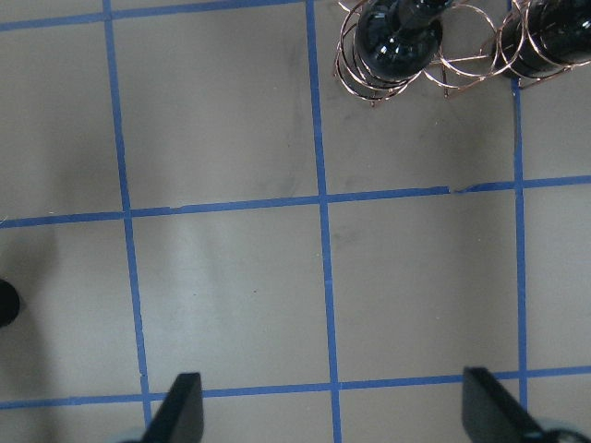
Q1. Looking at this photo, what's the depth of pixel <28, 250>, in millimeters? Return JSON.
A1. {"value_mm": 541}

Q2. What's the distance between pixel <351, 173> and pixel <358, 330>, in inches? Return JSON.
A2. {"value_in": 7.8}

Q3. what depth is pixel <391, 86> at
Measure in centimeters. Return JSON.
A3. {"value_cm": 40.7}

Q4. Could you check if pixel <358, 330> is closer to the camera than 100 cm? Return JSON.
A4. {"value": true}

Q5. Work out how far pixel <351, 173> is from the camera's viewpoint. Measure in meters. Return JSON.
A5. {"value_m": 0.521}

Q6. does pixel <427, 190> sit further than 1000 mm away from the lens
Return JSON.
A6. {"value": false}

